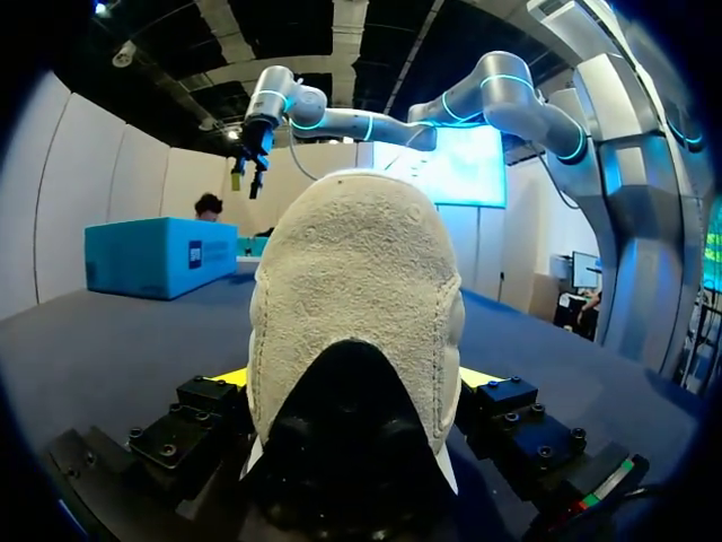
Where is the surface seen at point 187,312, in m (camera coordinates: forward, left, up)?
(0.275, 0.244, -0.051)

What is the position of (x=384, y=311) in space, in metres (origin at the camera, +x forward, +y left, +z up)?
(0.049, -0.005, -0.007)

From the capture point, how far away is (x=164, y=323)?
0.22 m

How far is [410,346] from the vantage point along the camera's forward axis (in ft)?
0.16

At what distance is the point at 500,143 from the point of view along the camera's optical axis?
1.27 meters

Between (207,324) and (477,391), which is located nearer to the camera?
(477,391)

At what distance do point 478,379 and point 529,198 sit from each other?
10.766 ft

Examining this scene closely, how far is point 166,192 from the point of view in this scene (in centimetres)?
179.2

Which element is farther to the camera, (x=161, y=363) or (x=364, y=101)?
(x=364, y=101)

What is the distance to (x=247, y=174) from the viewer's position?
7.703ft

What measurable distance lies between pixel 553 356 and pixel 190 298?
0.54m

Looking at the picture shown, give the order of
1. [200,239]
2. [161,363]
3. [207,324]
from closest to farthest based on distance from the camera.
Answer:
[161,363] < [207,324] < [200,239]

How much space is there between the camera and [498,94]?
0.972ft

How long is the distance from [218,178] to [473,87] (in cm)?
284.5

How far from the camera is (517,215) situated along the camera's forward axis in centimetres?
238.2

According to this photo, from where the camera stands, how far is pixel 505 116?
0.32 meters

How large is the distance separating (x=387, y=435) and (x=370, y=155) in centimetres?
246.0

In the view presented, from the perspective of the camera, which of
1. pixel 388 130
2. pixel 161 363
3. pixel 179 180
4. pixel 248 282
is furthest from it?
pixel 179 180

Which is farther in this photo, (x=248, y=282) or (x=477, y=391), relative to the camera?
(x=248, y=282)

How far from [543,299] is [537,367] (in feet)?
9.82

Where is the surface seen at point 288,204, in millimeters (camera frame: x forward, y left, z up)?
(2327, 733, 743)

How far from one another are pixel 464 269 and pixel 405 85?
299.0 cm

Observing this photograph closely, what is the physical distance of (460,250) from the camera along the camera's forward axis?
2218 mm
